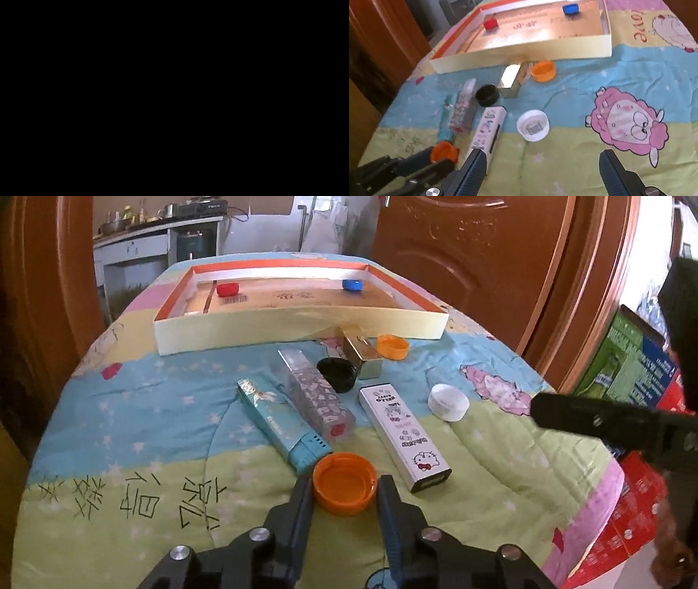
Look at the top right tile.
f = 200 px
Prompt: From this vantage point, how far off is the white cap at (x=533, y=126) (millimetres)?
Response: 189 mm

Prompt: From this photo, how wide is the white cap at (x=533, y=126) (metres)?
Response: 0.031 m

